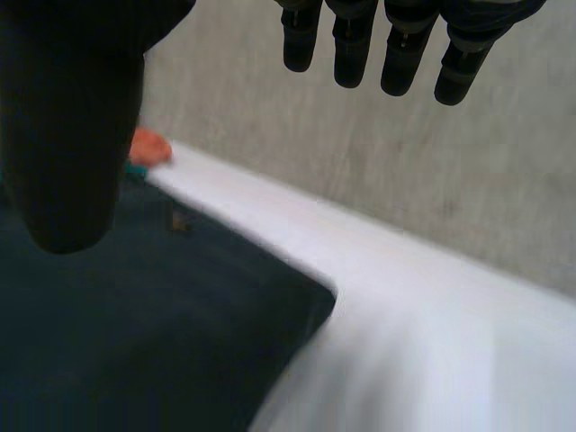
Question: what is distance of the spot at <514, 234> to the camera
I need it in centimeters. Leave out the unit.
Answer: 54.7

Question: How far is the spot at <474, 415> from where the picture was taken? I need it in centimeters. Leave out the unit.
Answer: 25.6

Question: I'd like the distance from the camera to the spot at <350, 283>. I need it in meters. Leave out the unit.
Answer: 0.403

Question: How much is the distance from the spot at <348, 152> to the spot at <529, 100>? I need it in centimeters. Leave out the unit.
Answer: 28.5

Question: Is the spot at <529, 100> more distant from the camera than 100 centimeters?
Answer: No.

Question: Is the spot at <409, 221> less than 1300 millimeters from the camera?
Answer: Yes.

